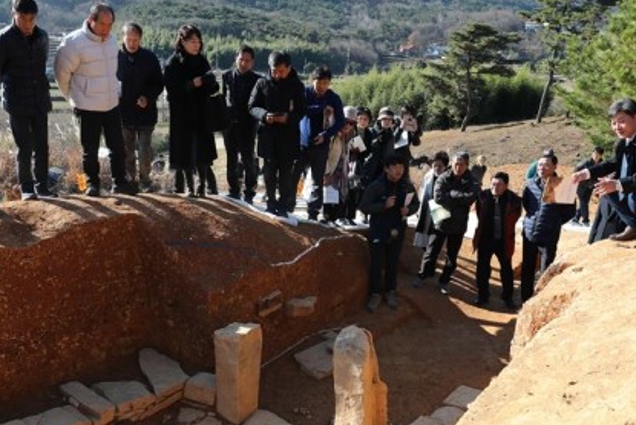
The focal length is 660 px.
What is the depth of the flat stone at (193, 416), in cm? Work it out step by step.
Endpoints: (178, 412), (205, 415)
Actual size ~ 25.4 cm
Size in pixels = sqrt((205 - 178)**2 + (415 - 412)**2) = 27 px
Depth = focal length * actual size / size in pixels = 660 * 25.4 / 27 = 620.9 cm
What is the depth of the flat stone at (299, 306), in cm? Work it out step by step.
Endpoints: (285, 308), (316, 305)
Actual size ~ 34.0 cm
Size in pixels = sqrt((316 - 285)**2 + (308 - 305)**2) = 31 px
Depth = focal length * actual size / size in pixels = 660 * 34.0 / 31 = 723.9 cm
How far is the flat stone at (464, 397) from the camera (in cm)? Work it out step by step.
Endpoints: (442, 403), (480, 390)
Actual size ~ 38.5 cm
Size in pixels = sqrt((480 - 442)**2 + (403 - 390)**2) = 40 px
Depth = focal length * actual size / size in pixels = 660 * 38.5 / 40 = 635.2 cm
